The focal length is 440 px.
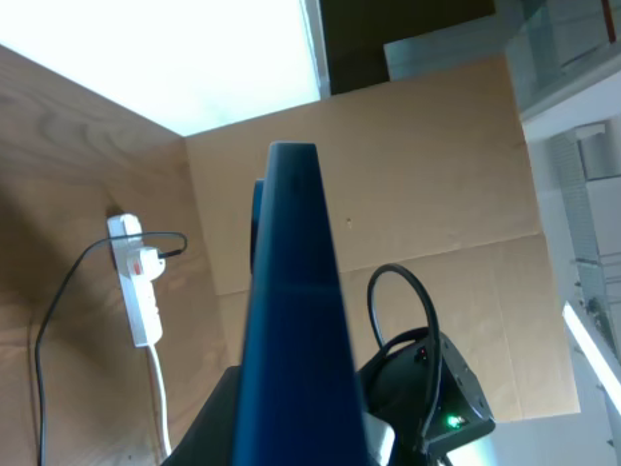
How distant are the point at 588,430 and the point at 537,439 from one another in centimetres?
34.8

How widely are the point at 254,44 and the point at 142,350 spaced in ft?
1.663

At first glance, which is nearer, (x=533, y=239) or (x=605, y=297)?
(x=533, y=239)

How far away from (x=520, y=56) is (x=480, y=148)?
8.536ft

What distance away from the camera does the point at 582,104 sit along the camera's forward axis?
270.4cm

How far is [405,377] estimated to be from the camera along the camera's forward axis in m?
0.264

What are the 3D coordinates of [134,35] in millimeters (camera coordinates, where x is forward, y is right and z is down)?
(547, -229, -256)

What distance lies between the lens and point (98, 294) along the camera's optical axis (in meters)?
0.579

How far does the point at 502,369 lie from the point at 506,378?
0.022 meters

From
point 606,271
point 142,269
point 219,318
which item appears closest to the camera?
point 142,269

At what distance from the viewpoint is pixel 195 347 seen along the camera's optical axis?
882 millimetres

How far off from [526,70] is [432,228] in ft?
8.793

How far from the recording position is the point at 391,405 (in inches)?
10.14

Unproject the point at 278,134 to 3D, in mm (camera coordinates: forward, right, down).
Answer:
(1037, -78, -236)

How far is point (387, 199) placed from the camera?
3.300ft

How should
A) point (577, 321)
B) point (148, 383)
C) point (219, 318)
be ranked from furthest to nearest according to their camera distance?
point (577, 321), point (219, 318), point (148, 383)

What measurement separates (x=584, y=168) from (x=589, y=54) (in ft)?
2.346

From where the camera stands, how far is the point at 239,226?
3.484 feet

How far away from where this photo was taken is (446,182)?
0.986m

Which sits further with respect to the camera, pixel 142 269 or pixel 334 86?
pixel 334 86

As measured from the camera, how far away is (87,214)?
592 mm

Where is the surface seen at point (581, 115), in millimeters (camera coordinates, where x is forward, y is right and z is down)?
(2864, 1710, -743)

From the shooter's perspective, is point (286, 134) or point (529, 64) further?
point (529, 64)
